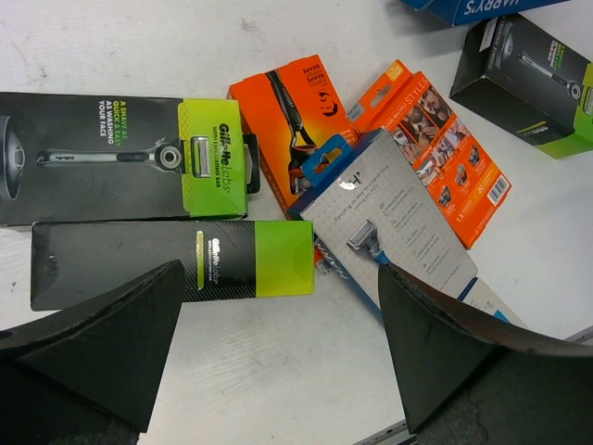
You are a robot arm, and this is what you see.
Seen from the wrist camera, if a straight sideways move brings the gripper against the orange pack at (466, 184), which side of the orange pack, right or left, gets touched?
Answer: Left
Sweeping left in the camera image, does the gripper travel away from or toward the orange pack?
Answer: Away from
